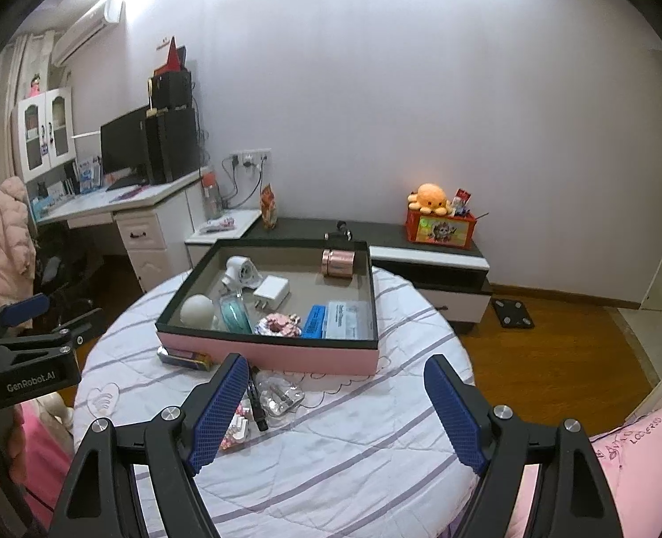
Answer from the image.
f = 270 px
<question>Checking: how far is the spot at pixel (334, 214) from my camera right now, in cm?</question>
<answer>147.7</answer>
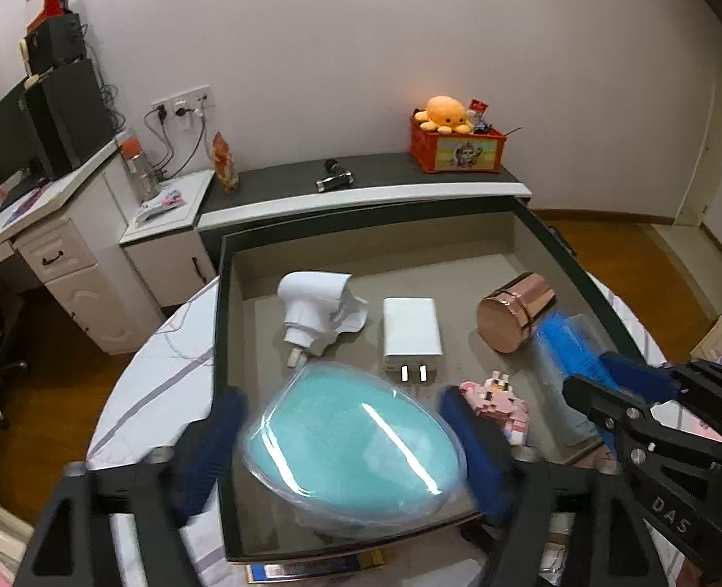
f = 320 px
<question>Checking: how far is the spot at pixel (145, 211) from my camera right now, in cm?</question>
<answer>88.9</answer>
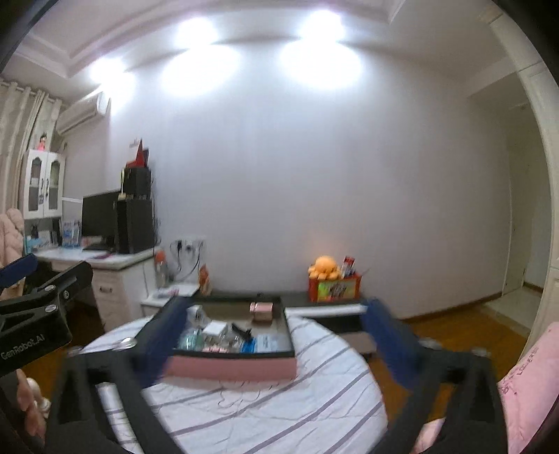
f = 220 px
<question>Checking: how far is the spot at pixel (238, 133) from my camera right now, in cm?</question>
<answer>140.2</answer>
